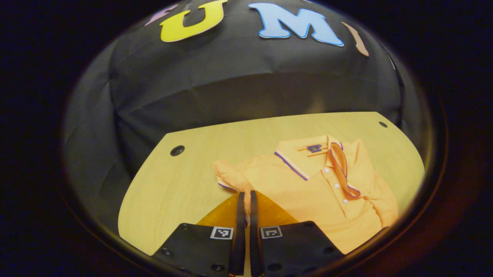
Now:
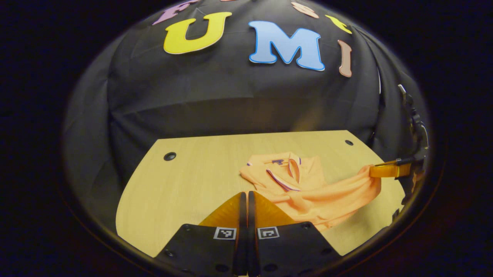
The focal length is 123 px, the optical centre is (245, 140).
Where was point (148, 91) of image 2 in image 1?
[152, 83]
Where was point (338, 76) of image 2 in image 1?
[358, 54]
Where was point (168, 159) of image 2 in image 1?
[175, 154]
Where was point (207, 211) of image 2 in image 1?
hidden
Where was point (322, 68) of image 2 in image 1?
[341, 44]
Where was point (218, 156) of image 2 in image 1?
[235, 145]
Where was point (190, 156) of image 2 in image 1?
[201, 149]
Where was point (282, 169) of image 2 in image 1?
[322, 157]
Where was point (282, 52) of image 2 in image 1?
[294, 27]
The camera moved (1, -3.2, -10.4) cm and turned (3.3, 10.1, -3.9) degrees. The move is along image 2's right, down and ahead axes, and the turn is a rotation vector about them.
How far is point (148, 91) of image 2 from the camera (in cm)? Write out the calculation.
Match in image 1: (152, 83)
Lens distortion: too large to triangulate
Estimated depth ~ 43.3 cm
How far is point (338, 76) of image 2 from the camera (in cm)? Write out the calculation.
Match in image 1: (358, 54)
Lens distortion: too large to triangulate
Estimated depth ~ 45.9 cm
